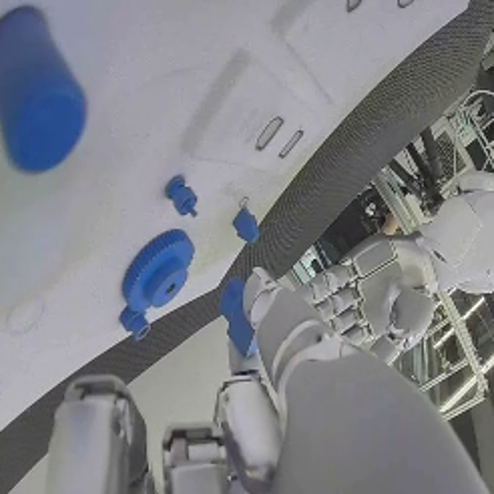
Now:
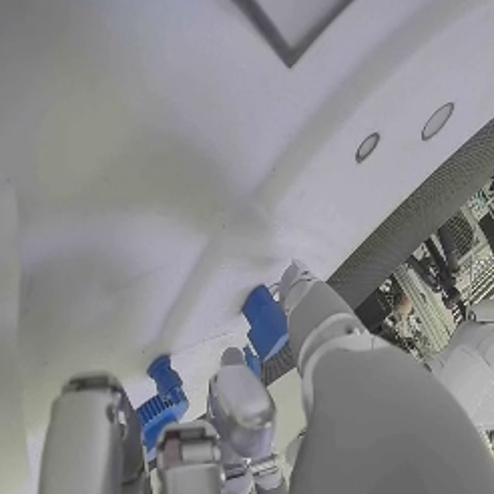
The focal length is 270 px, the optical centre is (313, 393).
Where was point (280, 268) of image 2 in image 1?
[283, 100]
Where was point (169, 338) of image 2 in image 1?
[190, 147]
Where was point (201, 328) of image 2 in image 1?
[216, 147]
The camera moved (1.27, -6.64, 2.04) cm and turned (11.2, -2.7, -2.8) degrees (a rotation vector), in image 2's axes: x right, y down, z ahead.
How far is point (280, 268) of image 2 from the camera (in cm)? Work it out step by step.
In image 1: (283, 100)
Lens distortion: too large to triangulate
Estimated depth ≈ 13.9 cm
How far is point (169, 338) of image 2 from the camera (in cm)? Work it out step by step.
In image 1: (190, 147)
Lens distortion: too large to triangulate
Estimated depth ≈ 12.1 cm
